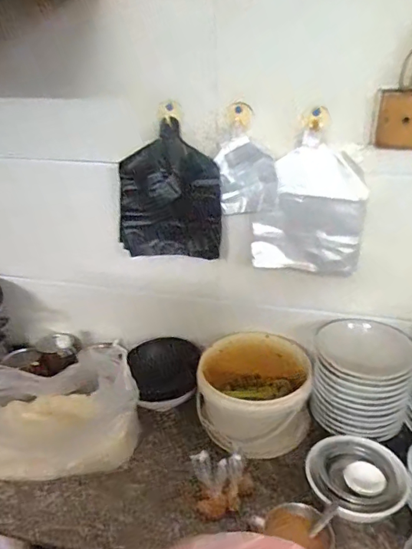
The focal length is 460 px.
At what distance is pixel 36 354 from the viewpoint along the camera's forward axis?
1140mm

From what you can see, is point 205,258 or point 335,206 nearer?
point 335,206

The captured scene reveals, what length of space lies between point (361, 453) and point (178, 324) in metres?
0.50

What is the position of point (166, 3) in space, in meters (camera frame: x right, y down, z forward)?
(-0.069, -0.476, 0.843)

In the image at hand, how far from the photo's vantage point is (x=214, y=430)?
36.40 inches

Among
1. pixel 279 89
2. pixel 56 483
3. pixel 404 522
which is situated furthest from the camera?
pixel 279 89

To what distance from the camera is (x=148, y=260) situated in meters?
1.00

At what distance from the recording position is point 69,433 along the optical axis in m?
0.81

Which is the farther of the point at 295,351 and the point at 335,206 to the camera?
the point at 295,351

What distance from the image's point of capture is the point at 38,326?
1.22 meters

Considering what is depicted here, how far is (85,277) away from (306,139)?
0.61 metres

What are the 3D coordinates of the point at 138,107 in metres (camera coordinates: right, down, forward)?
(-0.157, -0.386, 1.094)

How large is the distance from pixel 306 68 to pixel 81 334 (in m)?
0.84

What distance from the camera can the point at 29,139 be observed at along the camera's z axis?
3.753ft

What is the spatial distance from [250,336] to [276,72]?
0.59 meters

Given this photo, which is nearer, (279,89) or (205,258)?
(205,258)

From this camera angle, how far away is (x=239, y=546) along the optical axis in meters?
0.36

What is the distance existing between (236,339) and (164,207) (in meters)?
0.33

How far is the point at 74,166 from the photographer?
1.00 meters

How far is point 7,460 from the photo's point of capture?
83.7cm

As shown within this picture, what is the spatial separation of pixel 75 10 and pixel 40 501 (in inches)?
36.17

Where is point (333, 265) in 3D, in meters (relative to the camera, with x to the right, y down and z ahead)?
(0.247, -0.017, 0.878)

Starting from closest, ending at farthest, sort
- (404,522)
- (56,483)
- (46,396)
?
(404,522), (56,483), (46,396)
